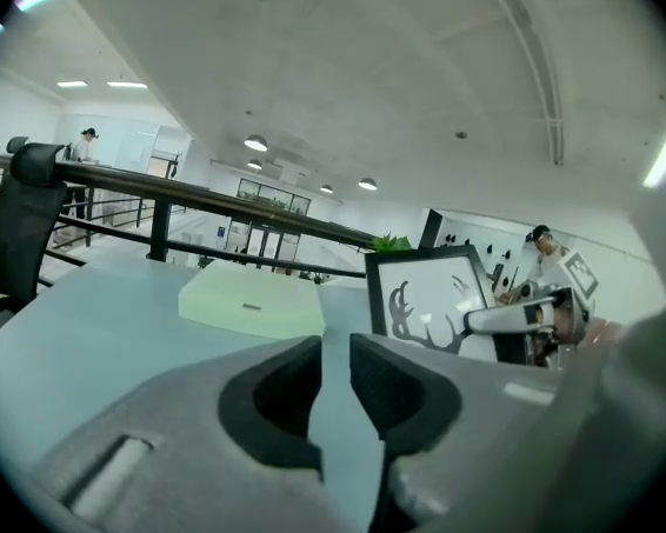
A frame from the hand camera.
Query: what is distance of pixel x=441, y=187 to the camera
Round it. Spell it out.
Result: Thirteen feet
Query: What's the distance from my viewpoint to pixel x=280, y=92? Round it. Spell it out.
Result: Eight feet
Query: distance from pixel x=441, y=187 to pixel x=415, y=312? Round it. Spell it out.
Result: Sixteen feet
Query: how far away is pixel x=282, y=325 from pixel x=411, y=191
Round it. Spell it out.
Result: Eighteen feet
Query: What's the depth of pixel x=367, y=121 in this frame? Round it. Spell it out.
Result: Ten feet
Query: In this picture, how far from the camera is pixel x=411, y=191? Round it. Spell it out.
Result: Fifteen feet
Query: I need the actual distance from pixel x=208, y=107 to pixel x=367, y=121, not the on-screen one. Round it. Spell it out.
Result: Eleven feet
